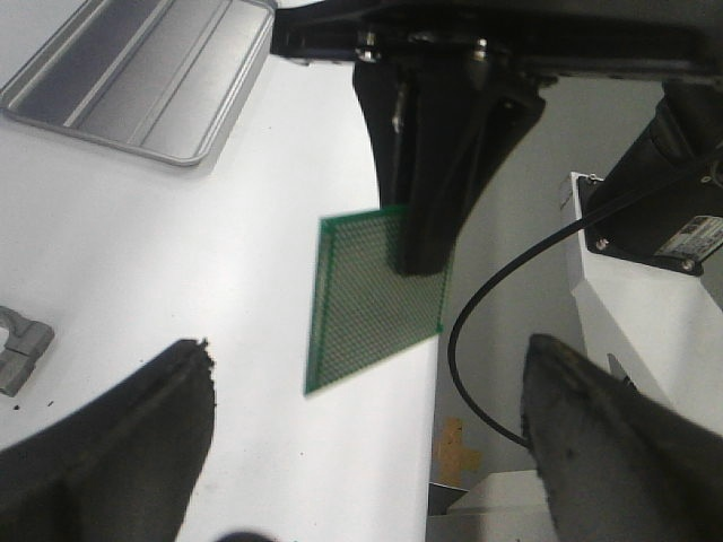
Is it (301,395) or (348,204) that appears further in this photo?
(348,204)

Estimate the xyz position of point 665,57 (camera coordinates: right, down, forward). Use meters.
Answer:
(0.079, -0.049, 0.145)

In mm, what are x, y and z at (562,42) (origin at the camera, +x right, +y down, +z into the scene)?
(56, -57, 157)

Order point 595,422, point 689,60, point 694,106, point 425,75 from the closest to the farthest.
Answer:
point 595,422
point 689,60
point 425,75
point 694,106

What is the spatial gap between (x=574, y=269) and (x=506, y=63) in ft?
1.018

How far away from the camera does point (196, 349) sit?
10.4 centimetres

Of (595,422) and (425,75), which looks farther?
(425,75)

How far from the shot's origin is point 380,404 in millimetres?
320

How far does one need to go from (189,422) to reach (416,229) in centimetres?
9.5

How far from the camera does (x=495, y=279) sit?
41.2cm

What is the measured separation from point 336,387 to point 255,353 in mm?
50

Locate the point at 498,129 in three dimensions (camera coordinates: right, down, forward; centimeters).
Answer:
(4.4, -3.8, 18.0)

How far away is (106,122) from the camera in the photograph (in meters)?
0.397

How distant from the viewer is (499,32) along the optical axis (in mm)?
159

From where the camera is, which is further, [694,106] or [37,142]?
[37,142]

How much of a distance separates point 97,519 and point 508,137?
15.3 centimetres

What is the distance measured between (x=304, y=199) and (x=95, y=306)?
0.502 ft

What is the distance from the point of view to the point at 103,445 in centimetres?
7.4

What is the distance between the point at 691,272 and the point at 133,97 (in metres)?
0.445

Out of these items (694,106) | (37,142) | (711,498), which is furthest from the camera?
(37,142)

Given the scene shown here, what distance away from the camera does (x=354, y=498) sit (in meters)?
0.287

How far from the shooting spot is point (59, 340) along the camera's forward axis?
30.2 cm

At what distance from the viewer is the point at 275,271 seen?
0.357 metres
